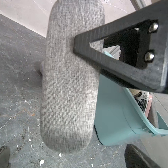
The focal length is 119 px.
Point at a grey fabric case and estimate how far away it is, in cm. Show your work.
Pixel: (68, 78)
Edges: (40, 69), (99, 75)
Size in the image = sqrt((99 - 40)**2 + (75 - 69)**2) = 59 px
True size ~ 6.0 cm
Distance from the camera = focal length * true size / size in the image = 119 * 6.0 / 59 = 12.1 cm
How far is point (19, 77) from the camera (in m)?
0.349
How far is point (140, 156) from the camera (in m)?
0.081
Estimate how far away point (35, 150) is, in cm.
25.9
